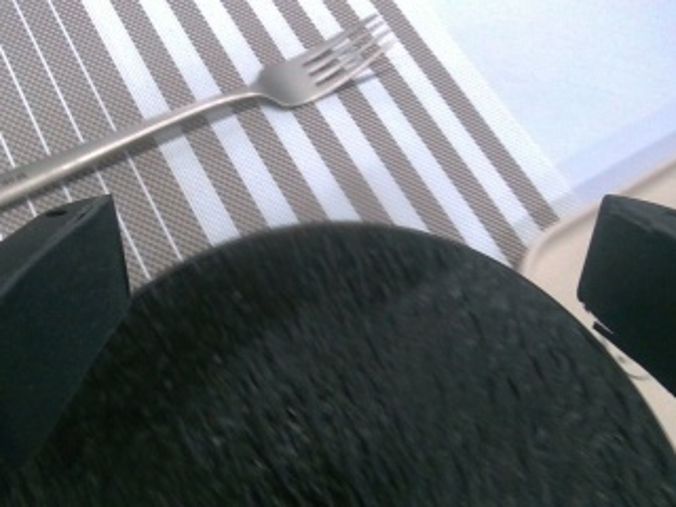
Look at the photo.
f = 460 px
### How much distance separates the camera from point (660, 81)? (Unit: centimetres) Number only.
24.4

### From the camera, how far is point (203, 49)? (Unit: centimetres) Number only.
19.9

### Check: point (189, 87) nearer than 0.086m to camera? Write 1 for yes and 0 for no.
0

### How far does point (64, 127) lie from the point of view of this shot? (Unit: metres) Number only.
0.174

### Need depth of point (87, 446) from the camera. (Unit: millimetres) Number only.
123

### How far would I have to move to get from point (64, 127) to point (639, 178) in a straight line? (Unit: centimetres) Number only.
24.3

